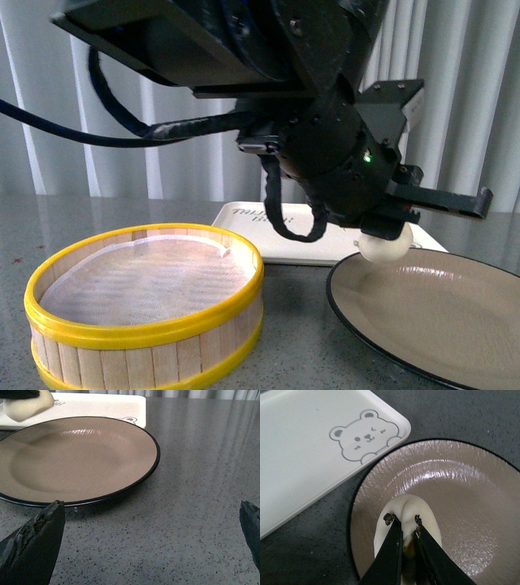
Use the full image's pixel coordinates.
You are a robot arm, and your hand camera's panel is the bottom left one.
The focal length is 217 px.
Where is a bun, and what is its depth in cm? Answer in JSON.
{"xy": [27, 402], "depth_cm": 29.0}
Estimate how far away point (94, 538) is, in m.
0.220
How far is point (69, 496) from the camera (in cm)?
21.5
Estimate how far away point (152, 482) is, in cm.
30.3
